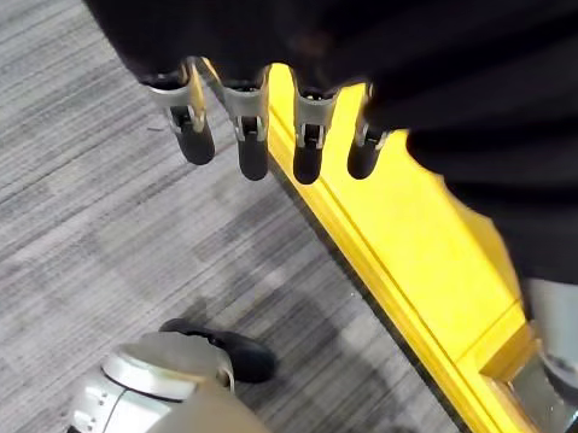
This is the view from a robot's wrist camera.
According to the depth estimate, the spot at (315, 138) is 6.4 inches from the camera.
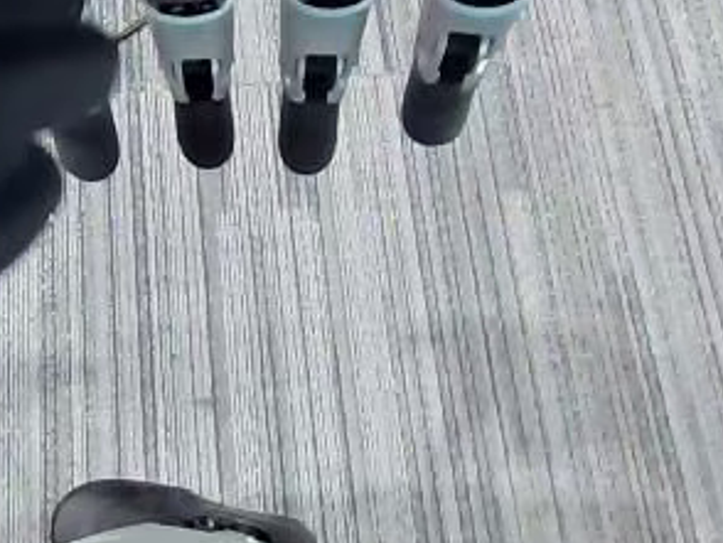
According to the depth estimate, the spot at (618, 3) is 29.3 inches from the camera.
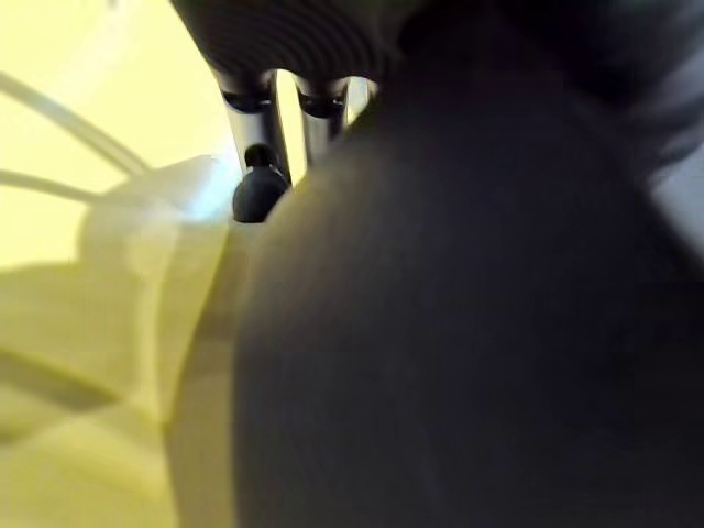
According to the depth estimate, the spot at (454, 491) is 1.7 inches from the camera.
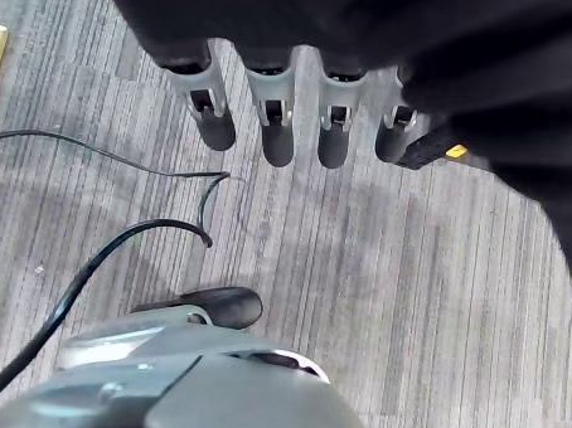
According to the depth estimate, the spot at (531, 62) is 2.6 inches from the camera.
